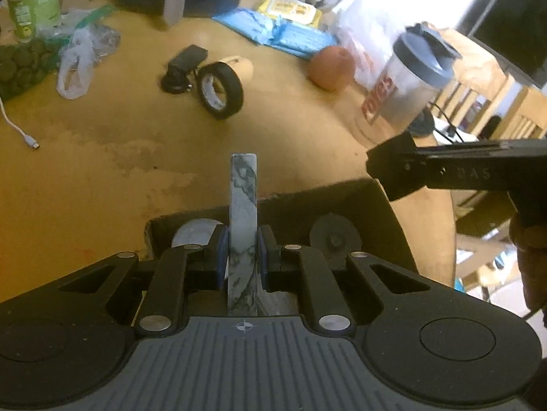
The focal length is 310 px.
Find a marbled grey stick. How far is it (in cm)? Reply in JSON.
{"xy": [243, 229], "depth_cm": 12.9}
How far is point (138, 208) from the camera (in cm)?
31.2
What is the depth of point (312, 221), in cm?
32.7
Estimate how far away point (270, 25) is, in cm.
54.1
